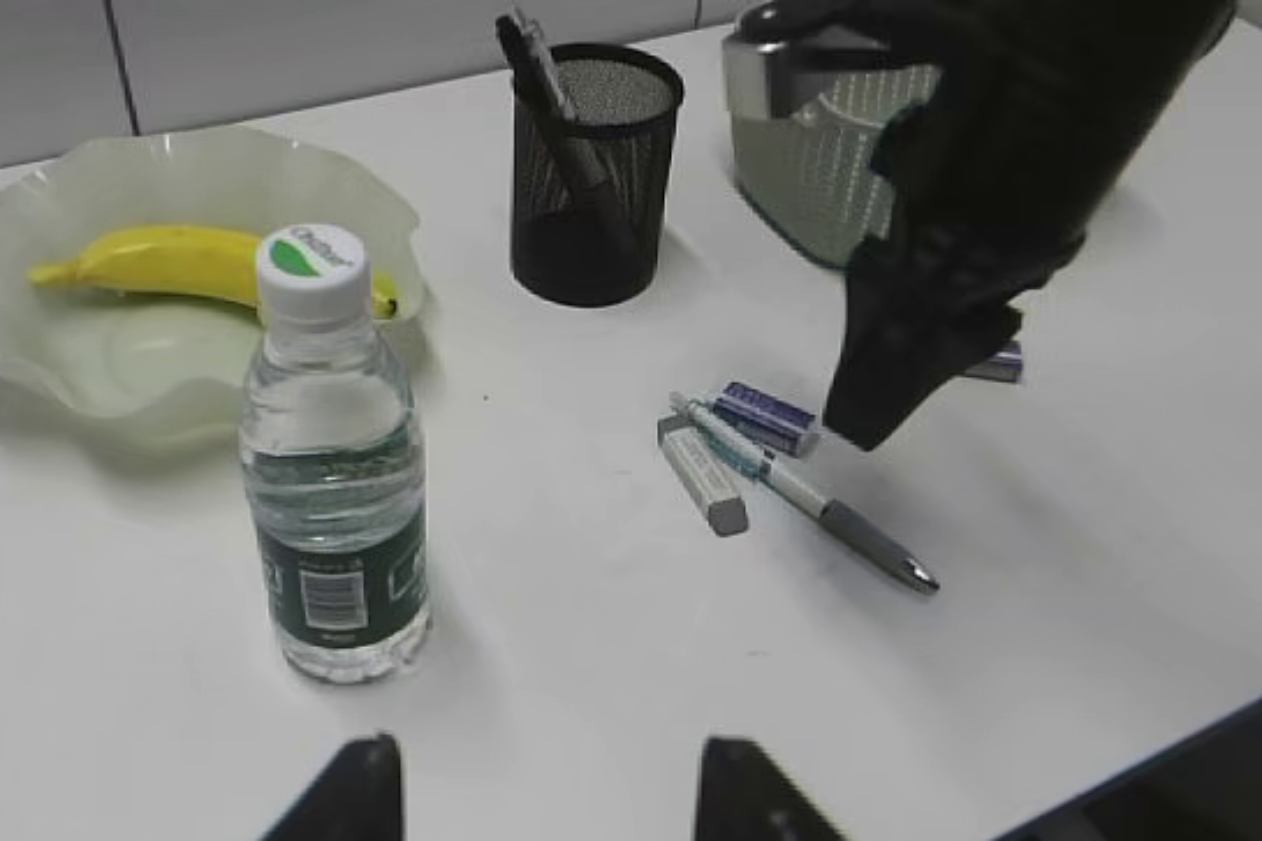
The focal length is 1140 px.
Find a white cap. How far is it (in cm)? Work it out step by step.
Position in the image: (313, 265)
Opposite edges: (258, 278), (369, 278)
Size in pixels = 369 − 258 = 111 px
True size ≈ 3.0 cm
Depth = focal length × true size / size in pixels = 1140 × 3.0 / 111 = 30.8 cm
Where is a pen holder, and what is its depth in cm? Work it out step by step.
Position in the image: (591, 174)
Opposite edges: (566, 302), (606, 48)
Size in pixels = √((606 − 566)² + (302 − 48)²) = 257 px
True size ≈ 12.3 cm
Depth = focal length × true size / size in pixels = 1140 × 12.3 / 257 = 54.6 cm
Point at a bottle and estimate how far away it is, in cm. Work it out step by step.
Position in the image: (327, 439)
Opposite edges: (241, 457), (422, 450)
Size in pixels = √((422 − 241)² + (457 − 450)²) = 181 px
True size ≈ 5.5 cm
Depth = focal length × true size / size in pixels = 1140 × 5.5 / 181 = 34.6 cm
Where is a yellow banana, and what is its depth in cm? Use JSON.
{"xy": [193, 260], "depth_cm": 54.3}
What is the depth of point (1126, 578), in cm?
47.0
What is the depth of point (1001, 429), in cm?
52.8
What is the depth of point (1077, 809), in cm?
41.6
